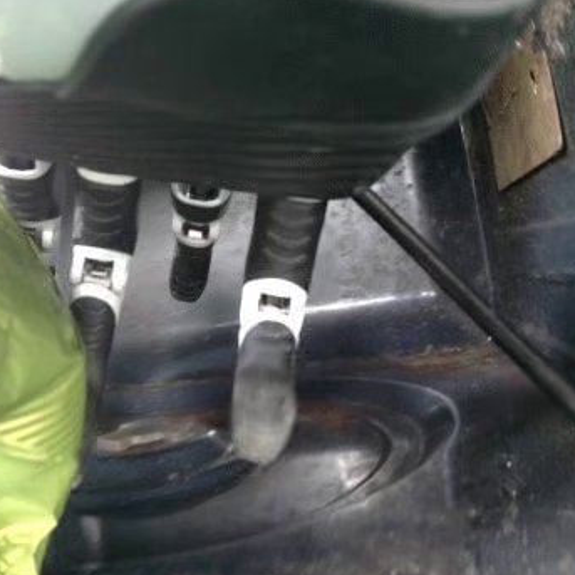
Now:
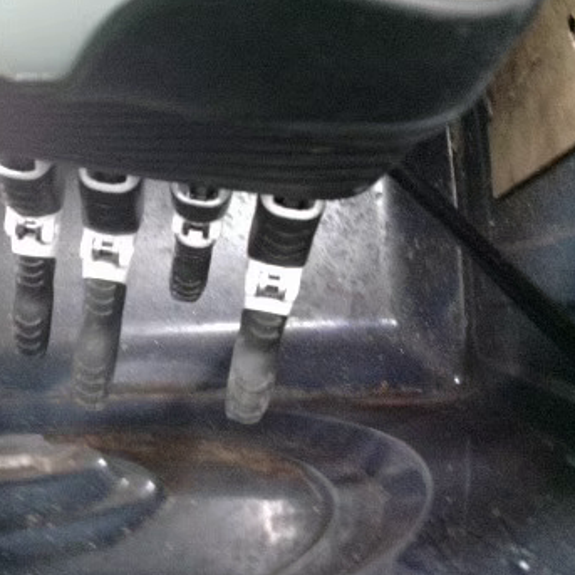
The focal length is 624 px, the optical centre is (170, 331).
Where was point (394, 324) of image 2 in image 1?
[433, 295]
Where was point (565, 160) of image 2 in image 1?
[537, 172]
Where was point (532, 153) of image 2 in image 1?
[518, 162]
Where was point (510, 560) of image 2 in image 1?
[501, 462]
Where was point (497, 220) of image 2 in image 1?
[503, 207]
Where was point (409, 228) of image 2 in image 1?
[438, 212]
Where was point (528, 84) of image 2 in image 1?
[512, 108]
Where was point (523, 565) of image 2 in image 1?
[508, 464]
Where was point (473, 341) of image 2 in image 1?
[499, 303]
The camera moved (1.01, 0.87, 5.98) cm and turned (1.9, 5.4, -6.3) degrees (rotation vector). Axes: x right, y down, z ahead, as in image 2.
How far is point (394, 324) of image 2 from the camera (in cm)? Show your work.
In image 1: (433, 295)
Lens distortion: too large to triangulate
Depth by eye: about 28.9 cm
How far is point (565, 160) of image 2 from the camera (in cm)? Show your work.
In image 1: (537, 172)
Lens distortion: too large to triangulate
Depth by eye: about 13.1 cm
